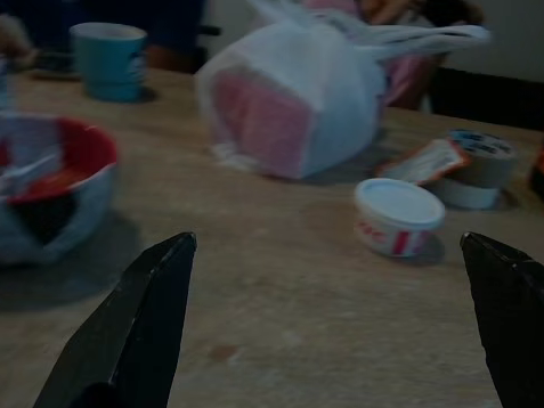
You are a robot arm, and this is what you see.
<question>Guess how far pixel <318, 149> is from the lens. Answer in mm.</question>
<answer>411</answer>
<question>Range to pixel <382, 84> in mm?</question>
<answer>445</answer>
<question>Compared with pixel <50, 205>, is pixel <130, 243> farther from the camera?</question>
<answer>yes</answer>
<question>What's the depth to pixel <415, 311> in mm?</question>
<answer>286</answer>
